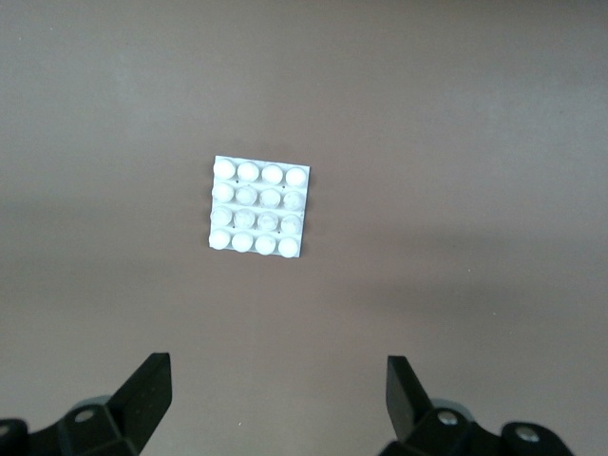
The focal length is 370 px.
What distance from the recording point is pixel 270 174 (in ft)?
1.581

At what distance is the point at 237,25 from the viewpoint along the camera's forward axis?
461 mm

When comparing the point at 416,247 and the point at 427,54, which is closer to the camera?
the point at 427,54

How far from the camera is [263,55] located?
46.8 cm

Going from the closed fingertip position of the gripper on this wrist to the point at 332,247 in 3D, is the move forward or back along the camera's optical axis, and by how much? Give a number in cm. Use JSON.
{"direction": "forward", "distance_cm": 35.4}

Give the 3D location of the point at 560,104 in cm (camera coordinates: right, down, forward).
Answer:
(33.0, -16.3, 47.2)

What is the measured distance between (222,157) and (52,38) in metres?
0.262

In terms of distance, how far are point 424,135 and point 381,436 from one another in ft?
1.515

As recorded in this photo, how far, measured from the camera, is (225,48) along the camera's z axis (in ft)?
1.533

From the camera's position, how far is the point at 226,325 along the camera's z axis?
1.786 ft

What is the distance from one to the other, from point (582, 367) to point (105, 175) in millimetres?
746

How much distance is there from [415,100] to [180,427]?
0.601m

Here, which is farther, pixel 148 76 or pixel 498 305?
pixel 498 305

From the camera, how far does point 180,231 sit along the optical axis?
1.699ft

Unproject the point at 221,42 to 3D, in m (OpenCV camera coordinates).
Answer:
(-0.108, -0.239, 0.466)

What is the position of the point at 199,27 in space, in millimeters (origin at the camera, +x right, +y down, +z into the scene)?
(-135, -257, 462)

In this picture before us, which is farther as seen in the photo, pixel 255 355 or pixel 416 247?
pixel 255 355

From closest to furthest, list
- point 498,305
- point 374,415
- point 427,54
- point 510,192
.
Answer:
point 427,54 → point 510,192 → point 498,305 → point 374,415

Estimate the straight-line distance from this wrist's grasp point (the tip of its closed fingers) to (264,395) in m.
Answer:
0.451

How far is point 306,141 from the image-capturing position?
1.606 ft

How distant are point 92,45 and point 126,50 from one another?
1.76 inches

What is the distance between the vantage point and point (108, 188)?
50.7 cm

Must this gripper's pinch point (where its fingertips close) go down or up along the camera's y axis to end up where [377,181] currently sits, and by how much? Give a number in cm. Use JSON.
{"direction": "up", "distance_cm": 12.4}

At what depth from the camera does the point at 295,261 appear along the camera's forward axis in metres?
0.523

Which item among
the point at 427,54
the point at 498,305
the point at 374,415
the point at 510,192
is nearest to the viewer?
the point at 427,54

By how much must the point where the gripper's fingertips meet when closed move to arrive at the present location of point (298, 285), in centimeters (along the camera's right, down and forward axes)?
(0.0, 2.1, 36.6)

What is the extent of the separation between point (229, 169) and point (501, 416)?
0.552 m
